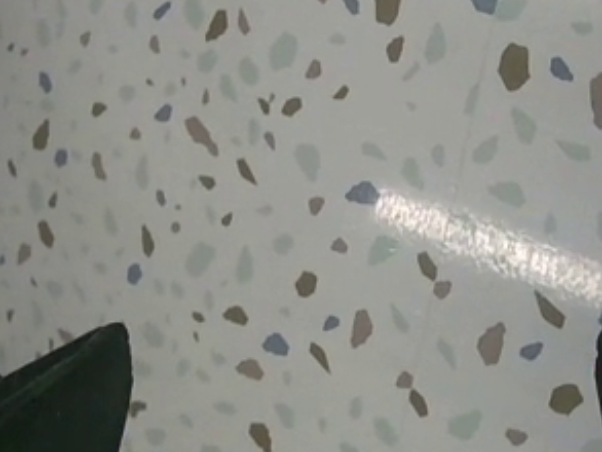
Question: Estimate the distance between the camera and the spot at x=161, y=356. Give it in inches.
Answer: approx. 19.8 inches

Question: Estimate how far from the lens the spot at x=551, y=27 is. Give it in inches.
Answer: approx. 12.5 inches

Question: The spot at x=487, y=352 is less than 21 inches from camera, true? (Y/N)
Answer: Y

Question: The spot at x=580, y=58 nearer to the lens than the spot at x=5, y=270? (Y/N)
Answer: Y

Question: For this image, determine the depth of the spot at x=492, y=253. Give it in inches.
Answer: approx. 13.6 inches

Question: Would you say the spot at x=303, y=35 sits under 40 inches away from the camera? (Y/N)
Answer: Y

